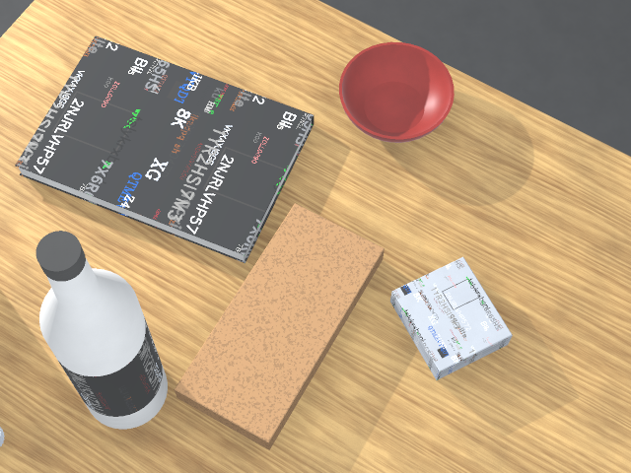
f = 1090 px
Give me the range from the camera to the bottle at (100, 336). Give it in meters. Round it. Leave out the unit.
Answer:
0.80
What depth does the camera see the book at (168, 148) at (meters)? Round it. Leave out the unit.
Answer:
1.09
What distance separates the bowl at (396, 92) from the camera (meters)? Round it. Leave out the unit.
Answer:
1.14
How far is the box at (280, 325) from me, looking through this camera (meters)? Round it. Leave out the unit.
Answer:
1.00
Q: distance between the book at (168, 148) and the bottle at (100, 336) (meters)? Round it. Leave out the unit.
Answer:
0.33
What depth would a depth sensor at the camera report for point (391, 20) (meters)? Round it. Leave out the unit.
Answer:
2.07
